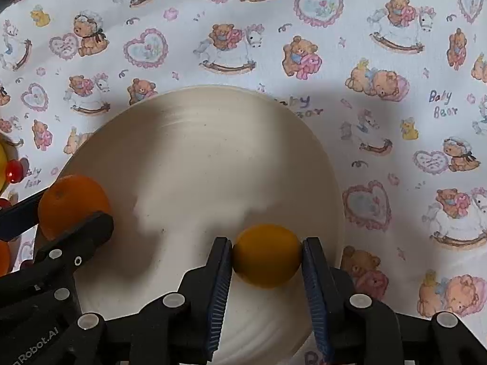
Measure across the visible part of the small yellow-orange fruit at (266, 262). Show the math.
Actual span: about 2.9 cm
Endpoints: (265, 289), (268, 223)
Span in the image = sqrt((268 - 265)^2 + (289 - 223)^2) = 66 px
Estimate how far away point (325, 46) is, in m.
0.203
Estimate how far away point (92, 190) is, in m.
0.156
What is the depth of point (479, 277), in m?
0.125
